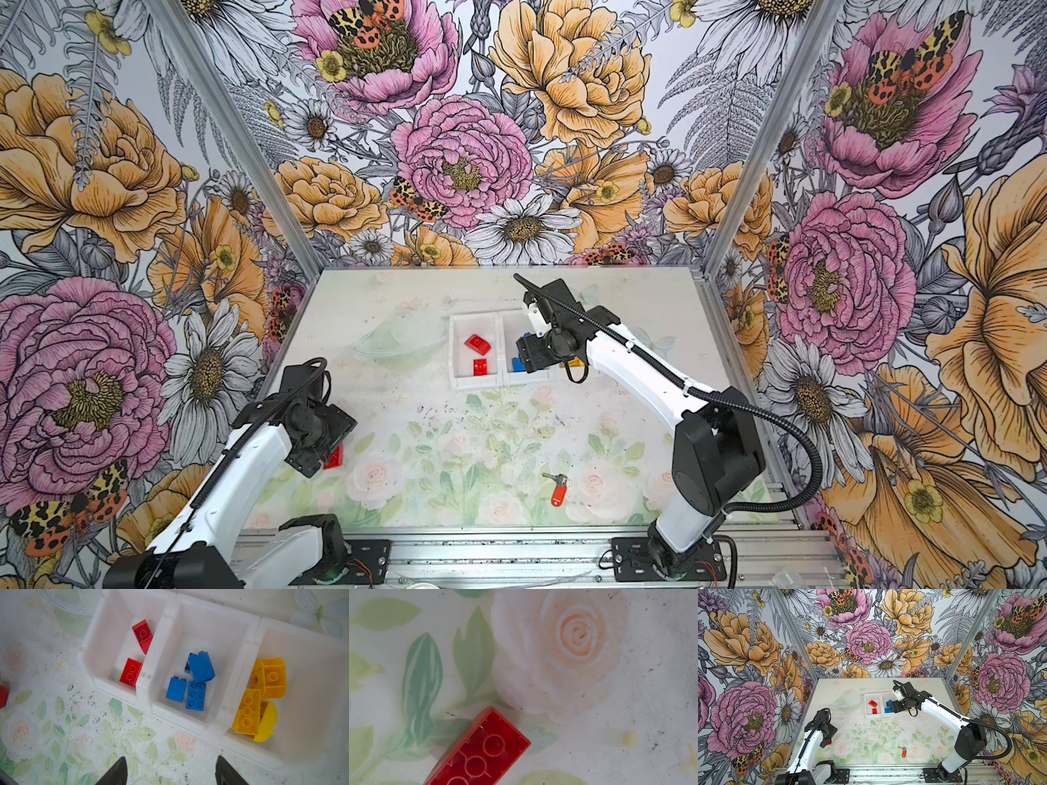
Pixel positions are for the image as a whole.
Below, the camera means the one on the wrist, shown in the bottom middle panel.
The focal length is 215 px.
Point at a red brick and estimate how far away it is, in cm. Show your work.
Position in the image: (475, 764)
Edge pixels: (452, 746), (495, 784)
Apparent size = √((495 − 452)² + (784 − 746)²) = 57 px
Physical size ≈ 3.4 cm
Depth = focal length × physical size / apparent size = 215 × 3.4 / 57 = 12.8 cm
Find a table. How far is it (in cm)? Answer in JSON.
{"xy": [648, 693], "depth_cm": 15.3}
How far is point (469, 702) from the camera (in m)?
0.14
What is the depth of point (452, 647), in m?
0.13
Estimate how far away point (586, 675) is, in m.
0.14
